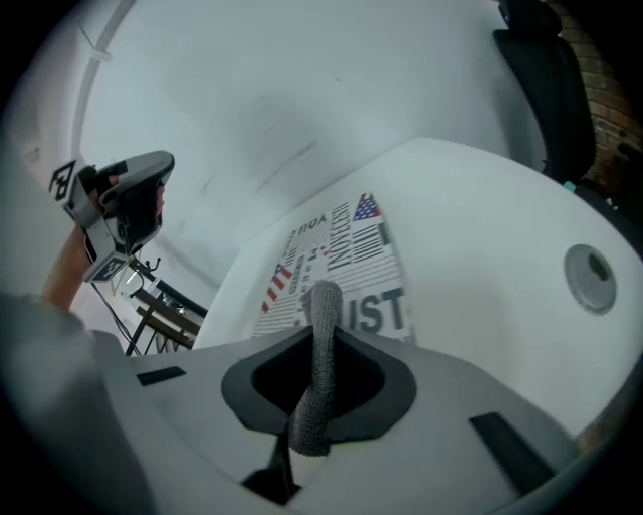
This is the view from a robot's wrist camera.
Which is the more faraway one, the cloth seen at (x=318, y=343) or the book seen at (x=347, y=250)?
the book
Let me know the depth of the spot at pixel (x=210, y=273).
766 mm
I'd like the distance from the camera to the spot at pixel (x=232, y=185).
463 mm
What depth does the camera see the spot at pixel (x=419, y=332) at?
93 mm
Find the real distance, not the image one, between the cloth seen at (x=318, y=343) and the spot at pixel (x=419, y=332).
73 mm
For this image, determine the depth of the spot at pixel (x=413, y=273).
126 mm
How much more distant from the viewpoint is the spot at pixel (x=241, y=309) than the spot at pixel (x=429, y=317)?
181 mm
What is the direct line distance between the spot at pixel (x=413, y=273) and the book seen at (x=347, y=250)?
71 mm
